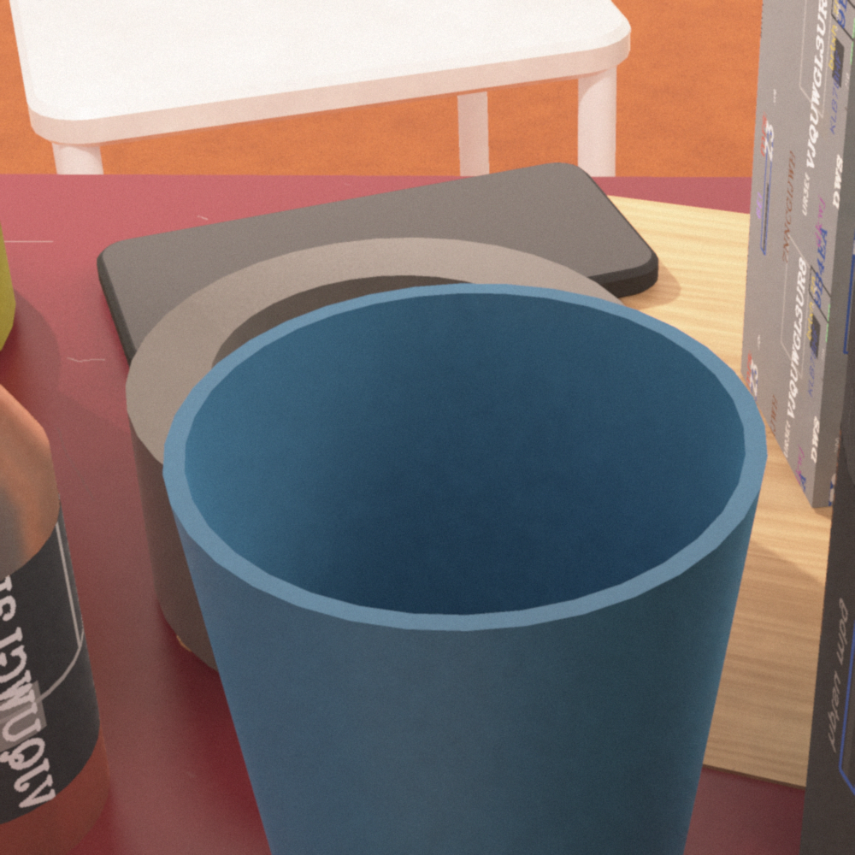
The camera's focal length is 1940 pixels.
1. Do you think pixel [459, 287] or pixel [287, 312] is closer to the camera?
pixel [459, 287]
2. Estimate, in the real 3D scene, the distance from pixel [261, 185] to pixel [850, 563]. Use meters. Number only.
0.412
3. What's the depth of pixel [676, 82] in this frame? Use meters. Number only.
2.412
4. Does the camera see pixel [850, 563] from a shorter distance than pixel [597, 240]?
yes
